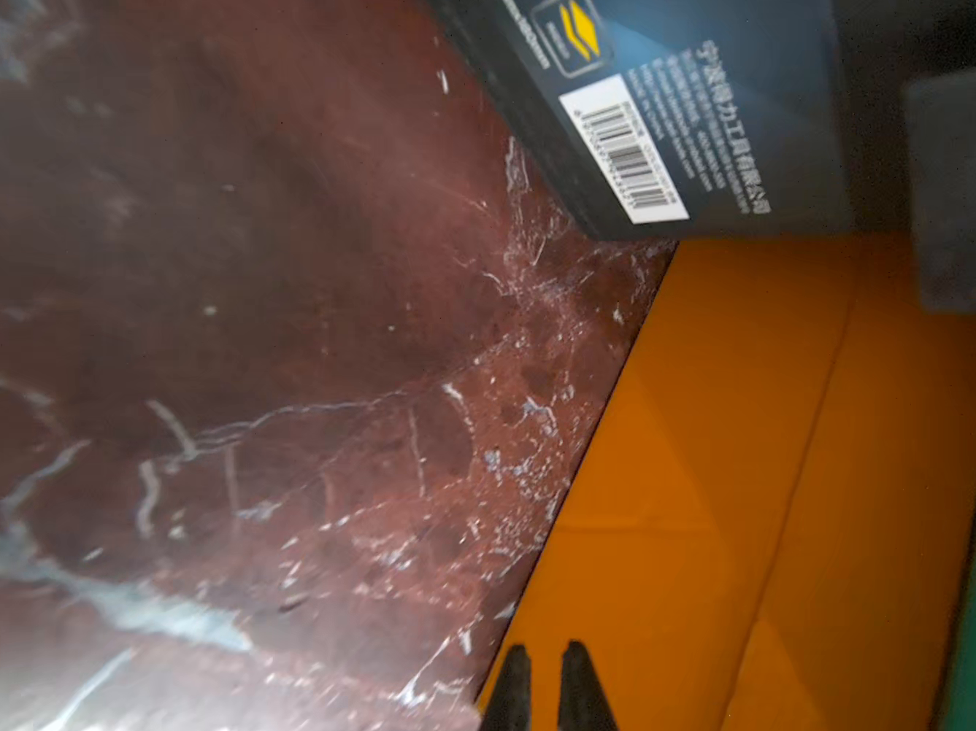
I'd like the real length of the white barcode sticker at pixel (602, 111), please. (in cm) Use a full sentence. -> The span of the white barcode sticker at pixel (602, 111) along its longest direction is 4.0 cm.
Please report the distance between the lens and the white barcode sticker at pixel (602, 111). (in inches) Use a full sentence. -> Looking through the camera, the white barcode sticker at pixel (602, 111) is about 4.7 in away.
